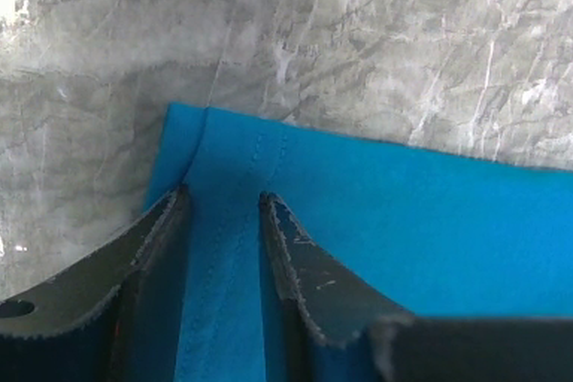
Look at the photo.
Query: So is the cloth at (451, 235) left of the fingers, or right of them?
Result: right
